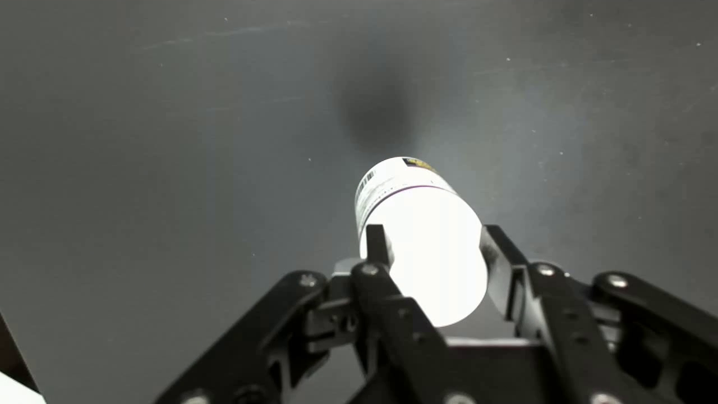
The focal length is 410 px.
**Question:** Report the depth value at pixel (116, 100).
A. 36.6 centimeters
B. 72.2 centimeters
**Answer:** A

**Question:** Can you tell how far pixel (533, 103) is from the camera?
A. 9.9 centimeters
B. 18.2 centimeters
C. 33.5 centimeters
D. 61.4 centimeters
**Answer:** C

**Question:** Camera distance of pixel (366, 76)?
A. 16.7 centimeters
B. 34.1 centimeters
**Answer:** B

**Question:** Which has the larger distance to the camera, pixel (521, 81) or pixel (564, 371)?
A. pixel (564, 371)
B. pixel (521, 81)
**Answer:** B

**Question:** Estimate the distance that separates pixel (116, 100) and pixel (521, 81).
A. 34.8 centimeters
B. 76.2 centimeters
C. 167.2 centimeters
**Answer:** A

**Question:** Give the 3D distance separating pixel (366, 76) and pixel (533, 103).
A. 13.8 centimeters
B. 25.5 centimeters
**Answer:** A

